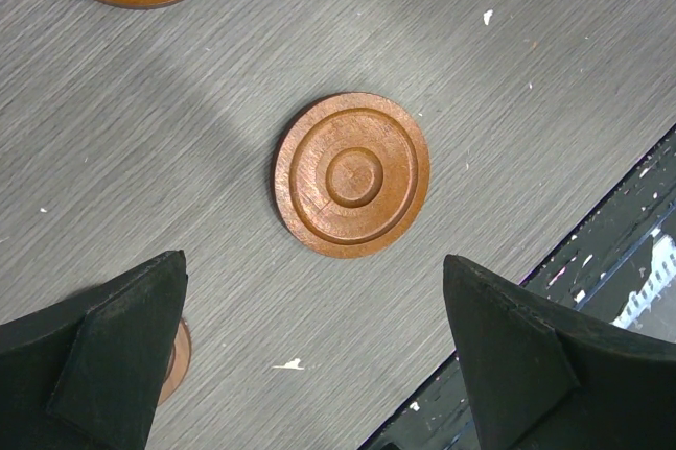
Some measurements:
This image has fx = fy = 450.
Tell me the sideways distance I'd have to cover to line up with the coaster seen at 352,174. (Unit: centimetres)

Roughly 2.4 centimetres to the right for the coaster seen at 352,174.

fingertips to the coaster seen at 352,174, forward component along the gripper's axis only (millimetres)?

125 millimetres from the fingertips.

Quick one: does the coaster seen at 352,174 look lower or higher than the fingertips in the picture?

In the picture, the coaster seen at 352,174 appears higher than the fingertips.

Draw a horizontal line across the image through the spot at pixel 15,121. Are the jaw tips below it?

Yes.

